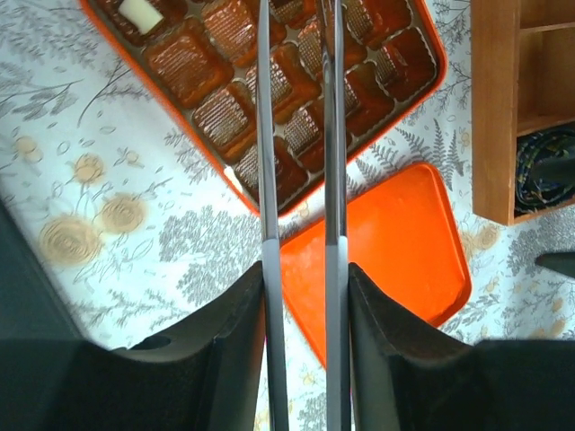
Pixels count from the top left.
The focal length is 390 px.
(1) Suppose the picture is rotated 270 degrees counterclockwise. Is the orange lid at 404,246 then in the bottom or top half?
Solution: Bottom.
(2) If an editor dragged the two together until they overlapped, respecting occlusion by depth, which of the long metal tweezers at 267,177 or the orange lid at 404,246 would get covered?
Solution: The orange lid.
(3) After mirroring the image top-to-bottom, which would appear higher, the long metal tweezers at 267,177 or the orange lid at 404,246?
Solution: The orange lid.
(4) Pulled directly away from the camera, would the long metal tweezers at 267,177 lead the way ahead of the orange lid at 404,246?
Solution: No.
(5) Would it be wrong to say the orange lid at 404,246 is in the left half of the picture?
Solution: Yes.
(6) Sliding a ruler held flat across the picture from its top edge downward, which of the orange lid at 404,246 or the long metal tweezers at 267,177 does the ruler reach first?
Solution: The long metal tweezers.
